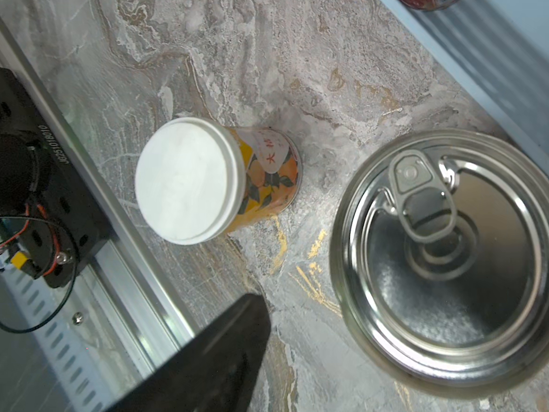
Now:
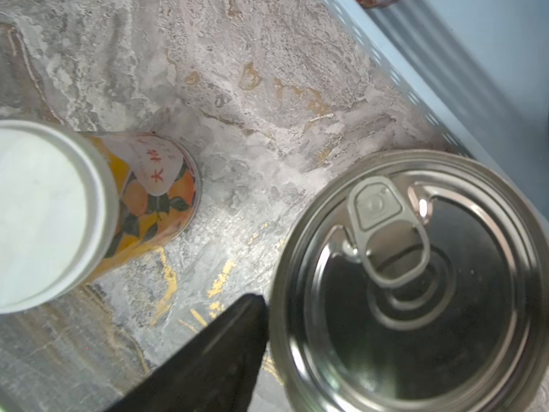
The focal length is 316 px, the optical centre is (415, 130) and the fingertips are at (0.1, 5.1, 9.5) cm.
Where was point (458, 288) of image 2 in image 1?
[482, 251]
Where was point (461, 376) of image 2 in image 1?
[484, 328]
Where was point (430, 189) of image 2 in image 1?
[458, 163]
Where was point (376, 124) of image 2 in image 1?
[440, 116]
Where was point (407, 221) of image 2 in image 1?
[437, 189]
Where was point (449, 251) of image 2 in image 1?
[475, 218]
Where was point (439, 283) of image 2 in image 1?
[465, 245]
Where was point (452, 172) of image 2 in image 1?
[477, 148]
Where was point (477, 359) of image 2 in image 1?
[500, 316]
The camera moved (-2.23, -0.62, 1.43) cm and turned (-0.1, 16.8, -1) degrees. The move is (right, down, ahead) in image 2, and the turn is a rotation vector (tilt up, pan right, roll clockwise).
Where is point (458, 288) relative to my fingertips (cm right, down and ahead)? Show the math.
In image 1: (482, 251)
Lens distortion: small
Without the rotation = (482, 251) rotated by (0.1, -16.8, 1) degrees = (386, 249)
Parallax in x = 386 − 458 = -72 px
Pixels from centre = 386 − 415 = -29 px
Depth = (focal length × move right − pixels from centre × move ahead) / parallax = (316 × (-2.23) − (-29) × 1.43) / (-72) = (-704.68 − (-41.47)) / (-72) = -663.21 / (-72) = 9.2 cm
Right of the camera ≈ 1.3 cm
Down from the camera ≈ 4.3 cm
Offset = (right, down, depth) − fingertips = (1.3, 4.3, 9.2) − (0.1, 5.1, 9.5) = (1.2, -0.8, -0.3) cm
Between the fingers? yes
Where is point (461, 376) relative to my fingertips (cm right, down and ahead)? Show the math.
In image 1: (484, 328)
Lens distortion: small
Without the rotation = (484, 328) rotated by (0.1, -16.8, 1) degrees = (387, 324)
Parallax in x = 387 − 461 = -74 px
Pixels from centre = 387 − 415 = -28 px
Depth = (focal length × move right − pixels from centre × move ahead) / parallax = (316 × (-2.23) − (-28) × 1.43) / (-74) = (-704.68 − (-40.04)) / (-74) = -664.64 / (-74) = 9.0 cm
Right of the camera ≈ 1.3 cm
Down from the camera ≈ 6.5 cm
Offset = (right, down, depth) − fingertips = (1.3, 6.5, 9.0) − (0.1, 5.1, 9.5) = (1.2, 1.4, -0.5) cm
Between the fingers? maybe
